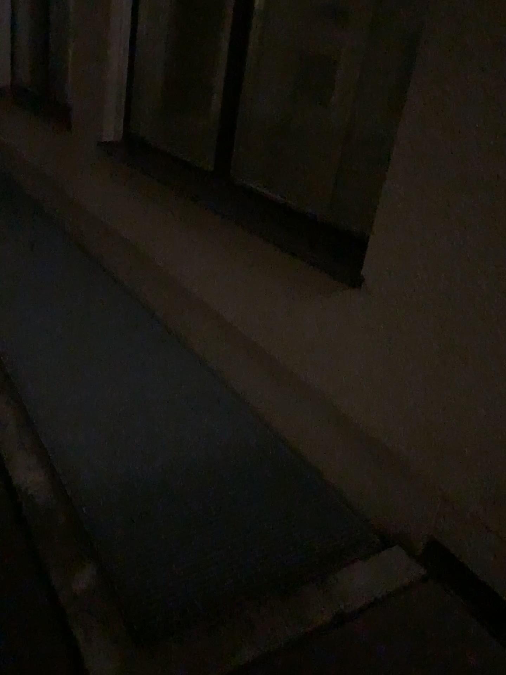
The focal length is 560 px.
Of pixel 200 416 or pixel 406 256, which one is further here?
pixel 200 416

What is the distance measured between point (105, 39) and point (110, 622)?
3587mm

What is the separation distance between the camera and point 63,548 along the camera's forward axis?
1.71 metres

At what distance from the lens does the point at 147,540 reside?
180cm

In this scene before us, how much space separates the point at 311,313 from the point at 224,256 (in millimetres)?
684

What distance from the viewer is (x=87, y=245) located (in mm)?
4258

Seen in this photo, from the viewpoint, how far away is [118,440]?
224 cm

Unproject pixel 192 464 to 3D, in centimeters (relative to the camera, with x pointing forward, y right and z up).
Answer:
(218, -23, -52)

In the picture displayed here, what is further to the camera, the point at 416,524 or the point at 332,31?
the point at 332,31

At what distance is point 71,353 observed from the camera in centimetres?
280

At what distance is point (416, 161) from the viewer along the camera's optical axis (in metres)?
1.75

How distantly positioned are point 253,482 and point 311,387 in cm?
44

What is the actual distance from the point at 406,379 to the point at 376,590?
0.67 m

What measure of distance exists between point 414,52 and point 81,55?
2640mm

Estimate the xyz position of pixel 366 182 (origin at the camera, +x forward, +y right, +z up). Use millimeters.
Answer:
(2705, 550, 713)

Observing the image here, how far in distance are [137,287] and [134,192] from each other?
0.59m

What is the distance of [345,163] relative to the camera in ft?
9.11

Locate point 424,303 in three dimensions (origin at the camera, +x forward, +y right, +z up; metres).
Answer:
(1.78, 0.55, 0.09)

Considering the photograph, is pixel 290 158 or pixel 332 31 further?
pixel 290 158

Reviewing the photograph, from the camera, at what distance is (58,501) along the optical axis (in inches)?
73.7

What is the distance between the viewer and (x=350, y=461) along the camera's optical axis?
2.14 metres

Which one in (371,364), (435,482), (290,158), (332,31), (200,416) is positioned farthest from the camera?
(290,158)

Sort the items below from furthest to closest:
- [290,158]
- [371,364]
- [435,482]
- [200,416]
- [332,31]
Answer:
[290,158] > [332,31] > [200,416] > [371,364] > [435,482]
